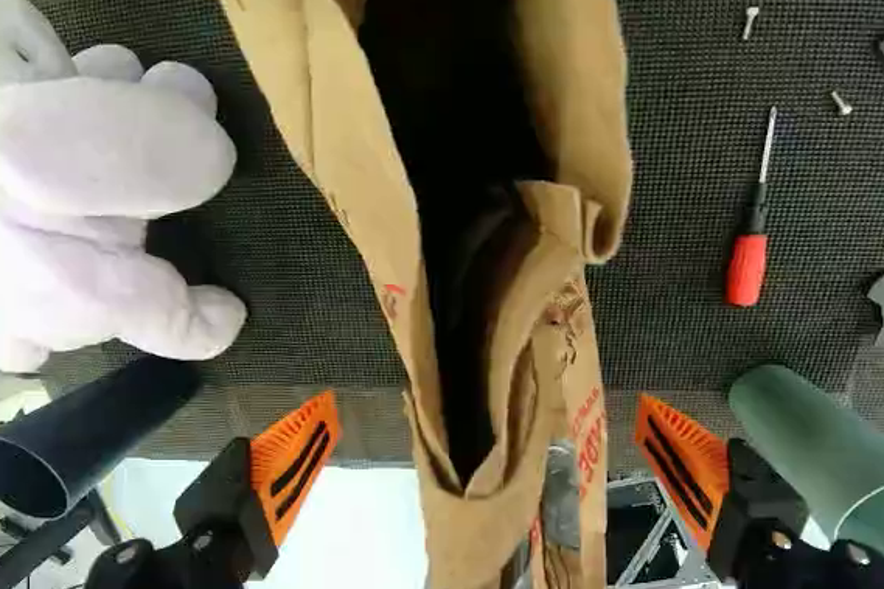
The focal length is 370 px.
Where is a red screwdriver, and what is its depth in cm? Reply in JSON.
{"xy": [748, 263], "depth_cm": 32.6}
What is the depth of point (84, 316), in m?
0.279
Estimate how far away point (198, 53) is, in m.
0.312
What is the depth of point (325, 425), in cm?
16.2
